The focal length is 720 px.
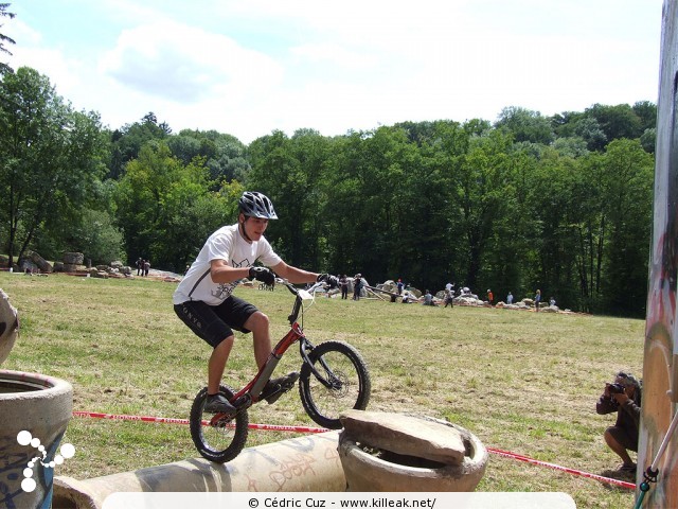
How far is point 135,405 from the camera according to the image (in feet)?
32.3

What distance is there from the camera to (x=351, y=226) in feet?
242

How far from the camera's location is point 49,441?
378cm

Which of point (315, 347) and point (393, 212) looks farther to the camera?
point (393, 212)

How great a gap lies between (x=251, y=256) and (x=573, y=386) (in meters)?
9.64

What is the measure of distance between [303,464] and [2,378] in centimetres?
269

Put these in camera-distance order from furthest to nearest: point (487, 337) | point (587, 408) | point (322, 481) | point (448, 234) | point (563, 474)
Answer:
1. point (448, 234)
2. point (487, 337)
3. point (587, 408)
4. point (563, 474)
5. point (322, 481)

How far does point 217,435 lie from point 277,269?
1.90 m

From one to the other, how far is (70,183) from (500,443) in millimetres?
54546

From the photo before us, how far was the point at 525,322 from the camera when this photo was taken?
1272 inches

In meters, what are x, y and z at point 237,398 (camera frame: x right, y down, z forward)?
(-0.88, 1.25, 6.30)

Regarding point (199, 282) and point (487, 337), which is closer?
point (199, 282)

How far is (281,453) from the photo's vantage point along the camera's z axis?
619 cm

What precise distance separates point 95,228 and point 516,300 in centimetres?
3917

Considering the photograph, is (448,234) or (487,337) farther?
(448,234)

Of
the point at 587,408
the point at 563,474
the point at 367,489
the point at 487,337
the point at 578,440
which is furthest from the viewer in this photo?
the point at 487,337

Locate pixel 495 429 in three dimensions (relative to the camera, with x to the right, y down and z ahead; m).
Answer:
(2.14, 2.41, 9.93)

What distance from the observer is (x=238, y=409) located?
6.24 m

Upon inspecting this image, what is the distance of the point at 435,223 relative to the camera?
7012 centimetres

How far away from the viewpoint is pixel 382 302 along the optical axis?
133 feet

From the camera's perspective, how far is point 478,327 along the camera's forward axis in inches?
1072

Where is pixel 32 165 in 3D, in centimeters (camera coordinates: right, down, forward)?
(-2435, -702, 5744)

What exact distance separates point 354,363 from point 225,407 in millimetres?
1179
